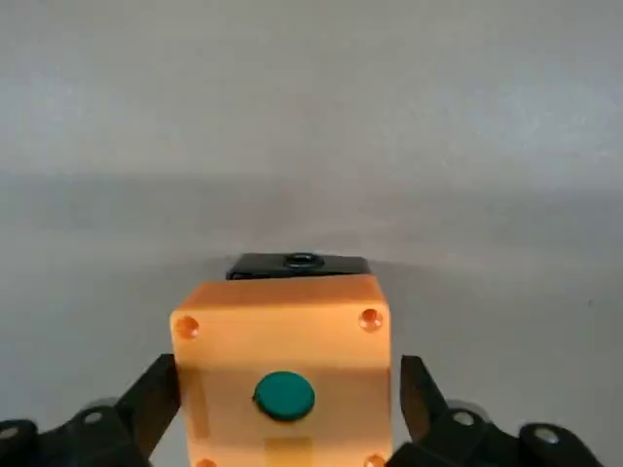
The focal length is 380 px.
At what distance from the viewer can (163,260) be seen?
209mm

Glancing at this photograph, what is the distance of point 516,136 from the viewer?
0.19 m

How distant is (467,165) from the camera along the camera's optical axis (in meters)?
0.20

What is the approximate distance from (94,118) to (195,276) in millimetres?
98

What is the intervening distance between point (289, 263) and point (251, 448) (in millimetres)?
84

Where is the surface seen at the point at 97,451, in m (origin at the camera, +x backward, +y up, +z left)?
(-0.078, -0.044, 0.045)

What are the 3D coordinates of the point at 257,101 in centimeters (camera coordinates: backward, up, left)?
(-19.2, 7.0, 2.8)

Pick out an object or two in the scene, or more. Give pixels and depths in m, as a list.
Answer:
- orange button box (283, 375): 0.131 m

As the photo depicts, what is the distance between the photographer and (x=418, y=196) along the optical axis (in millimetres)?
199

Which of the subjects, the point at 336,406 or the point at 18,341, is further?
the point at 18,341

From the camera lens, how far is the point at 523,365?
0.22 metres

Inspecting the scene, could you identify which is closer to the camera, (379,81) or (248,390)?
(248,390)

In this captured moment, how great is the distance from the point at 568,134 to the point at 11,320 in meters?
0.32

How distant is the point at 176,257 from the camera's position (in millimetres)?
209

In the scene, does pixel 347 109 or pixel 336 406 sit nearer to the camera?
pixel 336 406

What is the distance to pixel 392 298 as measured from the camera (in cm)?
21.0

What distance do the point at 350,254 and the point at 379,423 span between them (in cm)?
9.2

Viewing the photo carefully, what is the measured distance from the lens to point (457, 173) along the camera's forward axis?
0.644 feet
